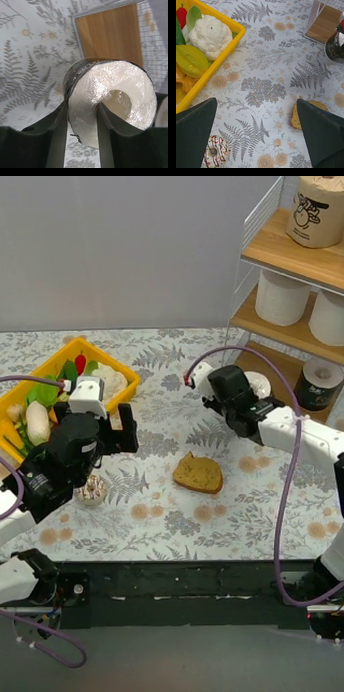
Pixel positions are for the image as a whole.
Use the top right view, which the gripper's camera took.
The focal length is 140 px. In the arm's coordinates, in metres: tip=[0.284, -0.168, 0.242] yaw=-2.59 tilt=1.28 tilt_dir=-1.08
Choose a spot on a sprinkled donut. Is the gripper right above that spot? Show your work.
Sprinkled donut: pixel (215, 154)
Where the gripper would land: (240, 125)
Offset right in the image ≈ -0.052 m
Offset up in the image ≈ -0.064 m
Image right, in the arm's axes = (cos(yaw), sin(yaw)) = (cos(-2.59), sin(-2.59)) = (-0.852, -0.524)
Image up, in the arm's axes = (-sin(yaw), cos(yaw)) = (0.524, -0.852)
Move = offset right · image right + offset up · image up = -0.052 · (-0.852, -0.524) + (-0.064) · (0.524, -0.852) = (0.011, 0.082) m
New position = tip + move = (0.284, -0.168) + (0.011, 0.082) = (0.295, -0.086) m
Distance to move = √(0.011² + 0.082²) = 0.083 m
Lined up (within 0.02 m)? 0.083 ≥ 0.02, so no
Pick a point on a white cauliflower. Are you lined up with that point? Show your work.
White cauliflower: pixel (211, 35)
Where the gripper would land: (240, 125)
Offset right in the image ≈ -0.084 m
Offset up in the image ≈ 0.193 m
Image right, in the arm's axes = (cos(yaw), sin(yaw)) = (cos(-2.59), sin(-2.59)) = (-0.852, -0.524)
Image up, in the arm's axes = (-sin(yaw), cos(yaw)) = (0.524, -0.852)
Move = offset right · image right + offset up · image up = -0.084 · (-0.852, -0.524) + 0.193 · (0.524, -0.852) = (0.173, -0.120) m
New position = tip + move = (0.284, -0.168) + (0.173, -0.120) = (0.457, -0.288) m
Distance to move = √(0.173² + (-0.120)²) = 0.211 m
Lined up (within 0.02 m)? 0.211 ≥ 0.02, so no
